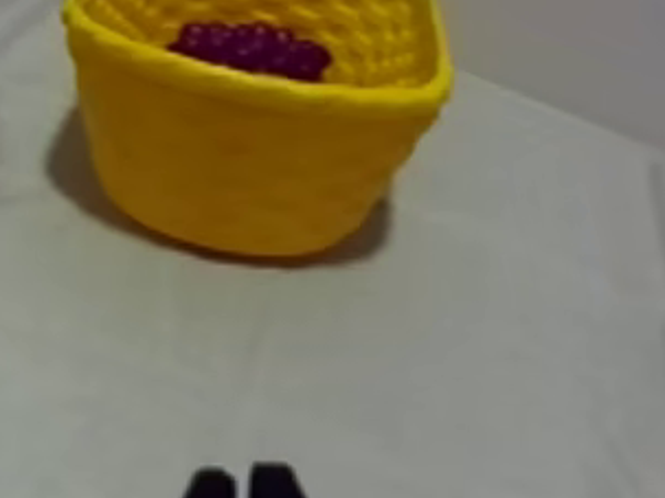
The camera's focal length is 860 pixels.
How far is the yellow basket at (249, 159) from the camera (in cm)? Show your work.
True size ≈ 16.4 cm
Edges: (65, 9), (414, 146)
Size in pixels = √((414 − 65)² + (146 − 9)²) = 375 px
Depth = focal length × true size / size in pixels = 860 × 16.4 / 375 = 37.6 cm
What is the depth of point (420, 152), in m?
0.521
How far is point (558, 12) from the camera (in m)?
0.585
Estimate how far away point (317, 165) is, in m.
0.366
